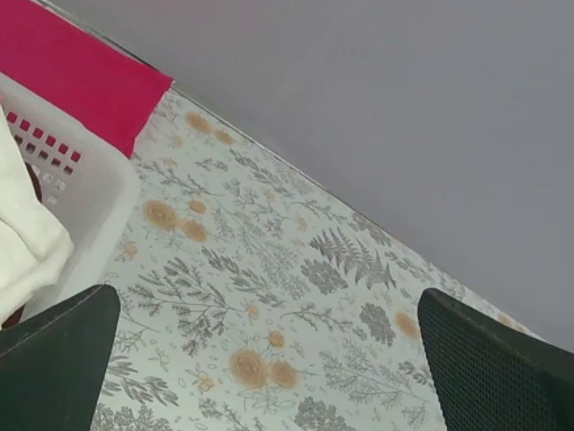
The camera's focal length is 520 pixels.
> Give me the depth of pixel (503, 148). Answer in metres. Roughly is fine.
0.76
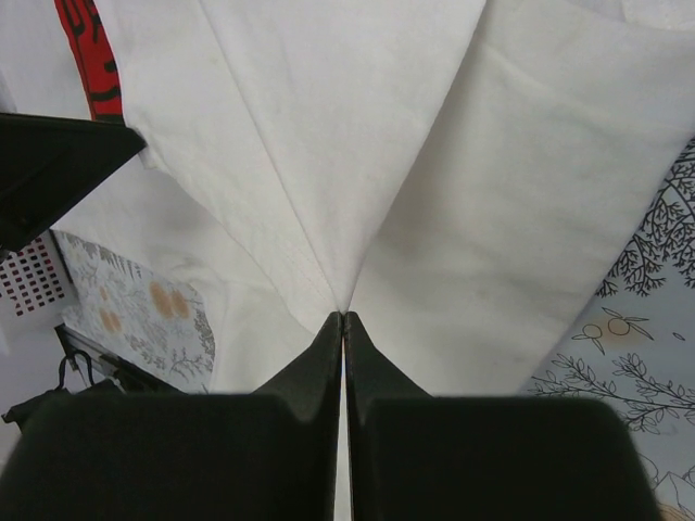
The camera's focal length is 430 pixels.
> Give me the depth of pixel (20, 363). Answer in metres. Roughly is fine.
0.76
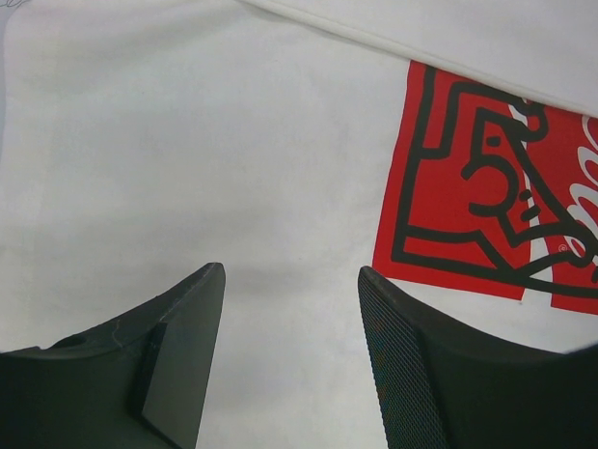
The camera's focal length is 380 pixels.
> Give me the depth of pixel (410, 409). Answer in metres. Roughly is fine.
0.08
